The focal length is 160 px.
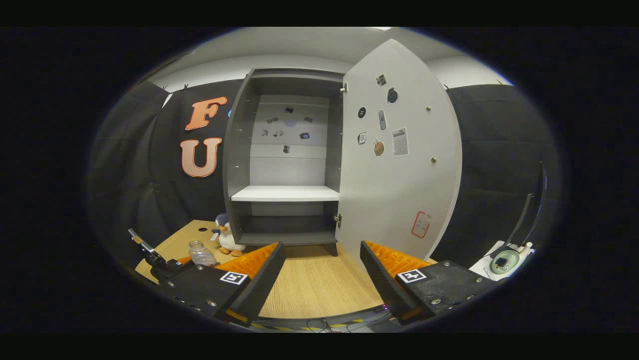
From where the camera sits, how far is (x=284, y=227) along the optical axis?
74.0cm

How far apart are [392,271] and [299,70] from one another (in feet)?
2.456

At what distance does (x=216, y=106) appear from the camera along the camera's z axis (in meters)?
0.807

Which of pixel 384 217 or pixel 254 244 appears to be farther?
pixel 254 244

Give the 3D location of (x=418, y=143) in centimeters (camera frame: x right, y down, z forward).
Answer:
(14.8, -6.9, 20.0)

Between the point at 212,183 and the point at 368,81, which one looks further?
the point at 212,183

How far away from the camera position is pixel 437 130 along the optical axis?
0.527ft

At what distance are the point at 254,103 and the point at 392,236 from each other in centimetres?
76.8

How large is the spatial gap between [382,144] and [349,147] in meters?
0.186

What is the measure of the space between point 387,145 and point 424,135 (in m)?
0.099

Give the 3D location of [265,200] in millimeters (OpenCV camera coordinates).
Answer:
(-191, 66, 528)

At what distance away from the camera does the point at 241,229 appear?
0.625m

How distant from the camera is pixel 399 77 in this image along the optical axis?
8.36 inches

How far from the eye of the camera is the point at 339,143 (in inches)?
24.66

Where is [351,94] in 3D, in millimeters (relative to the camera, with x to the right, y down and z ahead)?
(103, -338, 445)

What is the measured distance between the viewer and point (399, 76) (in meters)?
0.209

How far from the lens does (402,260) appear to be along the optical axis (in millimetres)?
94

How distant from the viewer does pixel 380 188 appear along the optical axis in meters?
0.312

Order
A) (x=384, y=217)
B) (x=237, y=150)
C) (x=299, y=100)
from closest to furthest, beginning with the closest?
(x=384, y=217), (x=237, y=150), (x=299, y=100)

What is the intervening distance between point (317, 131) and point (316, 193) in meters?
0.402

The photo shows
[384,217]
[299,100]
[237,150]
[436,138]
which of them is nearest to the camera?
[436,138]

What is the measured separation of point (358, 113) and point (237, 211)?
59.8 centimetres

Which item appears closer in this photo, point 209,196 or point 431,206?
point 431,206
